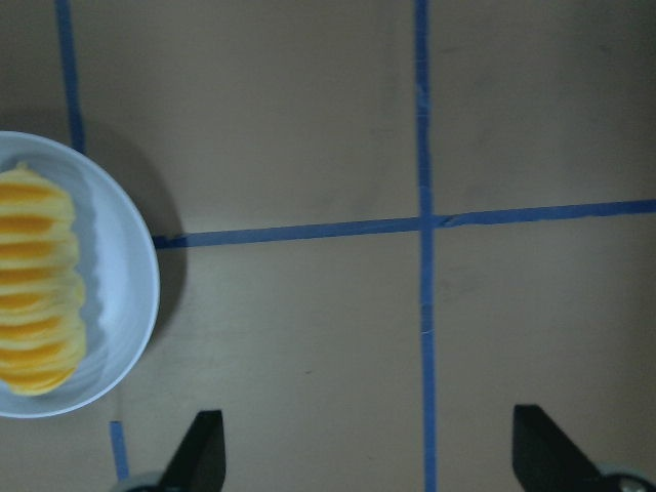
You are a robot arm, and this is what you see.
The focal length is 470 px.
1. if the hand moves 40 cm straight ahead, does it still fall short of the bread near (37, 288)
No
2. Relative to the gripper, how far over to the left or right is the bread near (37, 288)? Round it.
Left: 21 cm
